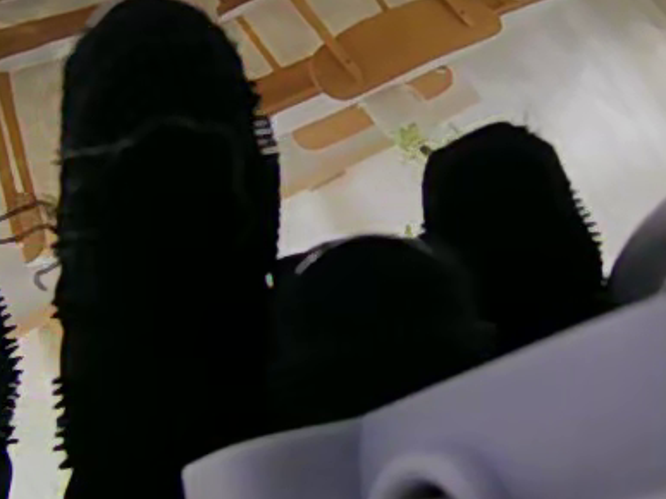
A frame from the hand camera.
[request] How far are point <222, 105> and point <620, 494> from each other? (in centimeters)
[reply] 5.5 cm
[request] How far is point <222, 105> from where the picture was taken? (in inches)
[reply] 3.8 in
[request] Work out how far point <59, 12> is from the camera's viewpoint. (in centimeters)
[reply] 69.9 cm
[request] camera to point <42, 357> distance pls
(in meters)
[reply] 0.603 m
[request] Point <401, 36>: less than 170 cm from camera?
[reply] yes
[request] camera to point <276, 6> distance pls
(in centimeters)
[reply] 74.0 cm
